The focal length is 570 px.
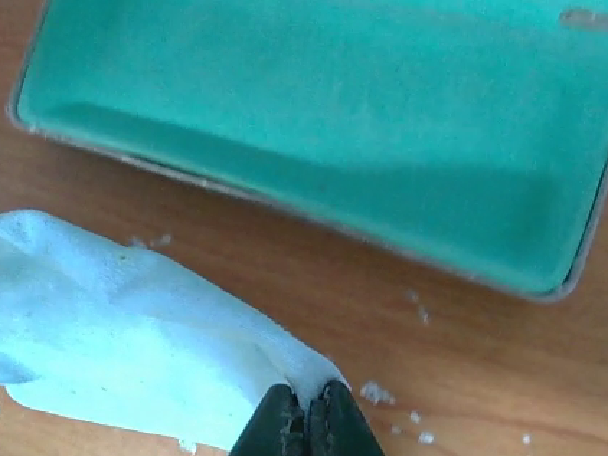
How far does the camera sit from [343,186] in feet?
0.505

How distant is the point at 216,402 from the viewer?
122mm

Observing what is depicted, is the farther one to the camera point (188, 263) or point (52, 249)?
point (188, 263)

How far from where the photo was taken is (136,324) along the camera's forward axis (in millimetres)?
124

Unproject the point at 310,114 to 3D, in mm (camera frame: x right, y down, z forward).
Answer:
(2, -32, 159)

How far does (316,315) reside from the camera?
0.155 metres

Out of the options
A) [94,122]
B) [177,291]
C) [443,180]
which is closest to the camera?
[177,291]

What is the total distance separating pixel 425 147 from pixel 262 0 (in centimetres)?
6.5

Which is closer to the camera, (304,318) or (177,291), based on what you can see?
(177,291)

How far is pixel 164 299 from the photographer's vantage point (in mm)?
122

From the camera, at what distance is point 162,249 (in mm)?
168

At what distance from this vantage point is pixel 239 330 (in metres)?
0.114

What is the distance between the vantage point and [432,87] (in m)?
0.150

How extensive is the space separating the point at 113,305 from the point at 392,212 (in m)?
0.073

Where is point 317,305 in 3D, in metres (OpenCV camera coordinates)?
(0.004, 0.021, 0.155)

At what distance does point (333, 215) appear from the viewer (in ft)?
0.458

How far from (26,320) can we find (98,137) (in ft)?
0.182

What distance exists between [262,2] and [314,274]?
0.081m

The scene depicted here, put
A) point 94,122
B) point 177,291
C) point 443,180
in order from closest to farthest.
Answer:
point 177,291 < point 443,180 < point 94,122

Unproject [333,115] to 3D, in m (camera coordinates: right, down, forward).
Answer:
(0.008, -0.031, 0.157)

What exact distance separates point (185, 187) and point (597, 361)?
12.0 cm

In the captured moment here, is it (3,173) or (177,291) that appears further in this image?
(3,173)

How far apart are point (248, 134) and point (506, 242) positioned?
0.076m
